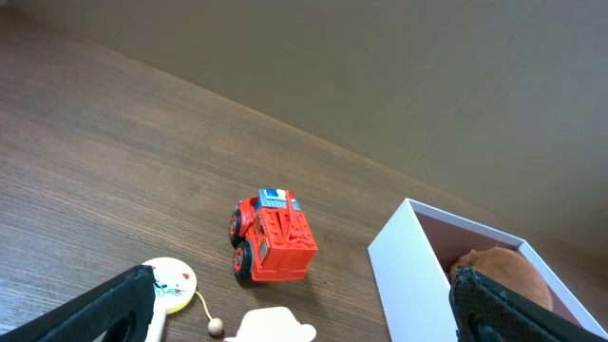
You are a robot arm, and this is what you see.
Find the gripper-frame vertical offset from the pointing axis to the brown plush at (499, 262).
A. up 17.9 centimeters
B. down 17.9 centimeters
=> B. down 17.9 centimeters
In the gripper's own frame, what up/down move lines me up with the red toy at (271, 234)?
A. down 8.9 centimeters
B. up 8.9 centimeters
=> A. down 8.9 centimeters
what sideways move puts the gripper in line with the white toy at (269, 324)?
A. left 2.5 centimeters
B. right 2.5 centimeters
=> A. left 2.5 centimeters
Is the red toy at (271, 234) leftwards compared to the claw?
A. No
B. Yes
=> B. Yes
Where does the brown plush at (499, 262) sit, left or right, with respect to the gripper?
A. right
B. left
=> A. right
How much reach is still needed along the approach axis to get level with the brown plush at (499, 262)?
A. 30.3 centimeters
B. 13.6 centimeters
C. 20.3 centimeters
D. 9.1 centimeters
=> C. 20.3 centimeters
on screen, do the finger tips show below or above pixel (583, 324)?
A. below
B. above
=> B. above
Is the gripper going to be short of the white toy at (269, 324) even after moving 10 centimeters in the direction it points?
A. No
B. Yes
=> A. No
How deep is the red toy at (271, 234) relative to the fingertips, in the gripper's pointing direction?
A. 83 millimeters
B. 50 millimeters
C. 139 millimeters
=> C. 139 millimeters
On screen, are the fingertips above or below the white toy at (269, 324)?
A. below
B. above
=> B. above
